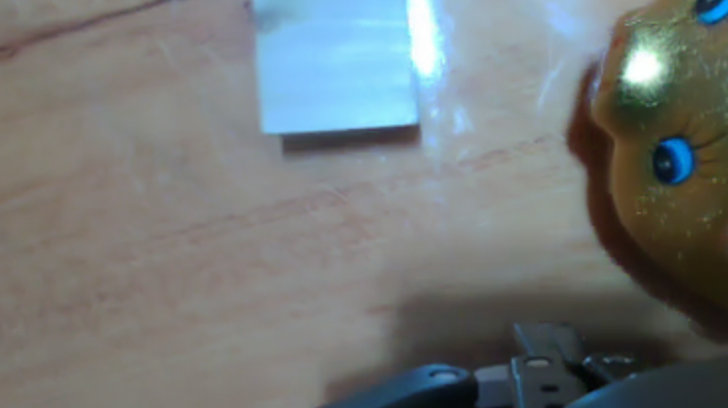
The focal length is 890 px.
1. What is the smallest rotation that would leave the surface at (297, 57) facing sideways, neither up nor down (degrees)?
87 degrees
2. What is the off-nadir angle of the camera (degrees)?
4 degrees
